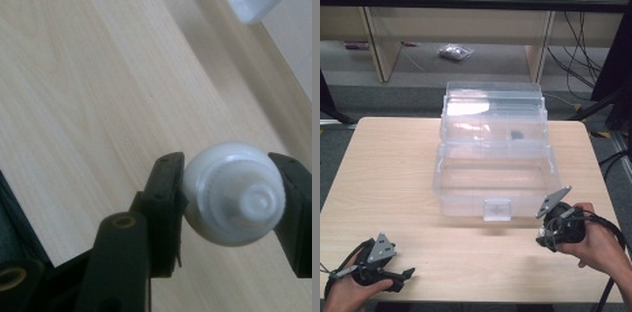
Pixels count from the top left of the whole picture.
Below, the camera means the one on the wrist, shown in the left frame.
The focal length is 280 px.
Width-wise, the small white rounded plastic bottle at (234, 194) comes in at 1 inch.
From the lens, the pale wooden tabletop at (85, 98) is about 8 inches away.
